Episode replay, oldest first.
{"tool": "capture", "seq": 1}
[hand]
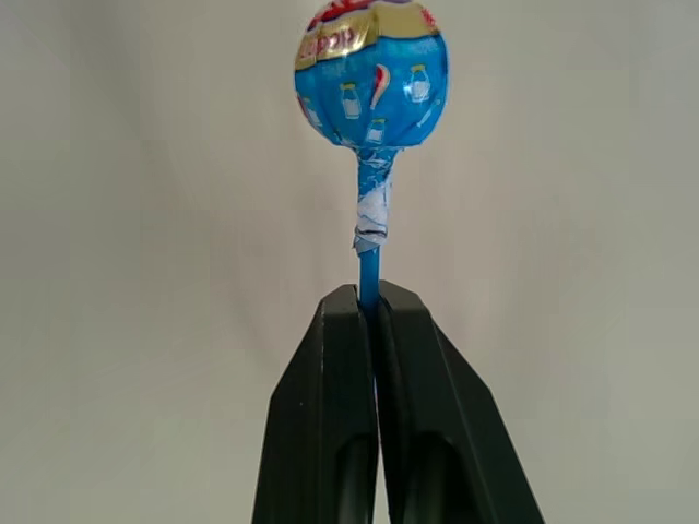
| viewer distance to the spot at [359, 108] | 8.3 cm |
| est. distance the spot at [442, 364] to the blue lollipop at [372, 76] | 5.3 cm |
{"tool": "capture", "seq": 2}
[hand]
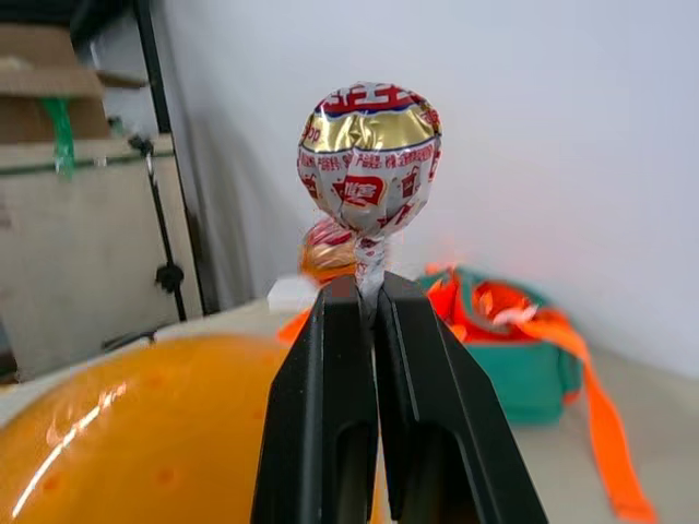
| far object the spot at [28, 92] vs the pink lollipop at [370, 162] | The spot at [28, 92] |
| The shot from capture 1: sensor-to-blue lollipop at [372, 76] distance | 8.0 cm |
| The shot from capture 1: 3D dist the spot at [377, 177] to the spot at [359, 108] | 1.4 cm |
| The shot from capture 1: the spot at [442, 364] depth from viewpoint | 6.8 cm |
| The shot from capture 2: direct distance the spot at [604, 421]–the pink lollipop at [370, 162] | 42.7 cm |
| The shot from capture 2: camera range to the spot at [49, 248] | 89.4 cm |
